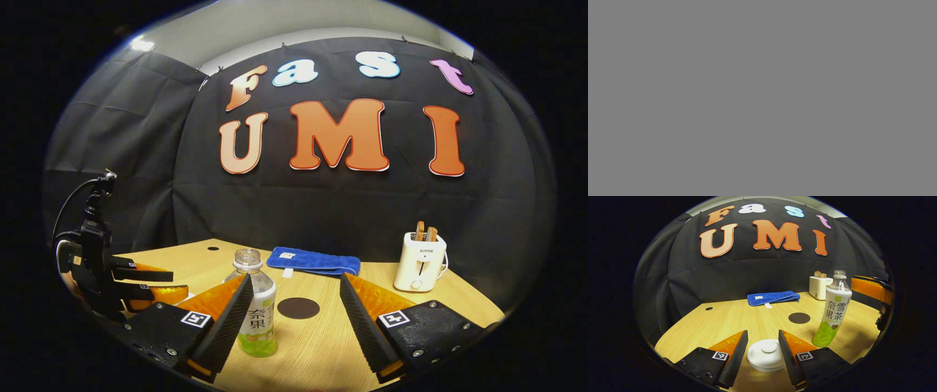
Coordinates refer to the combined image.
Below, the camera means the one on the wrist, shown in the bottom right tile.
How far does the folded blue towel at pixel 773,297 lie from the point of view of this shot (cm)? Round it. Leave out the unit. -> 60
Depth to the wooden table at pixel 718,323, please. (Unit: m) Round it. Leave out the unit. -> 0.35
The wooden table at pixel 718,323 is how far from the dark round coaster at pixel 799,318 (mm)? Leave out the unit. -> 366
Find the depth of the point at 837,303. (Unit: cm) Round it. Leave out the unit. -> 12
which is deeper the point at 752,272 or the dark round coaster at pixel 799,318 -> point at 752,272
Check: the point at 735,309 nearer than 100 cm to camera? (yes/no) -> Yes
